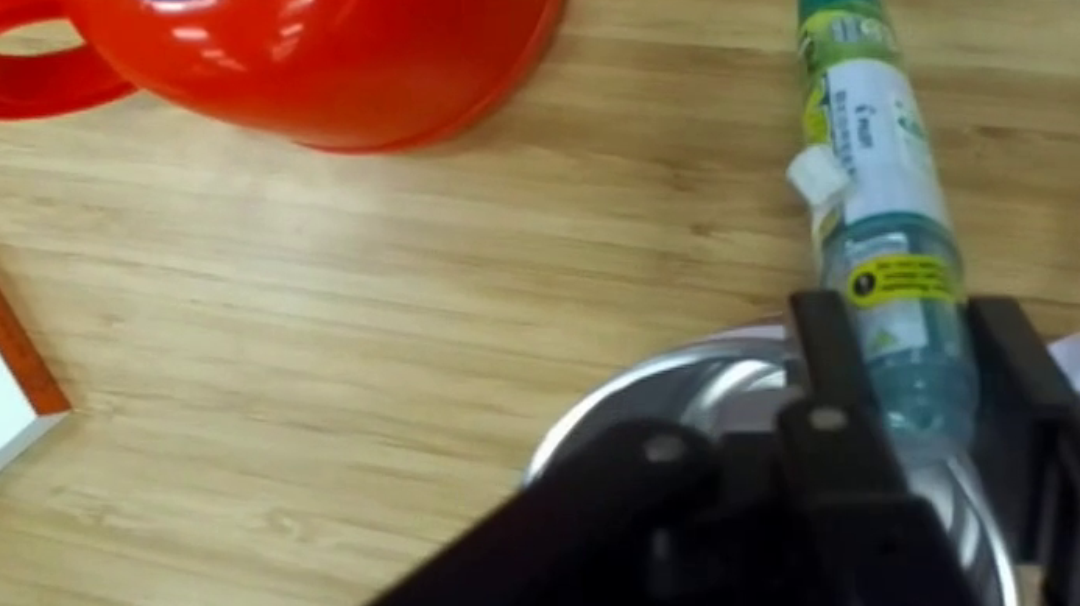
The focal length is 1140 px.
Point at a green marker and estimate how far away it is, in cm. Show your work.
Pixel: (890, 265)
Opposite edges: (812, 199), (937, 180)
Span in the image = √((937 − 812)² + (199 − 180)²) = 126 px
Physical span ≈ 2.0 cm
Distance = focal length × physical span / span in the image = 1140 × 2.0 / 126 = 18.1 cm
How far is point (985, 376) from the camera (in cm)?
15.8
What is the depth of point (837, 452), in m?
0.12
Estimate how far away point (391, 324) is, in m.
0.31
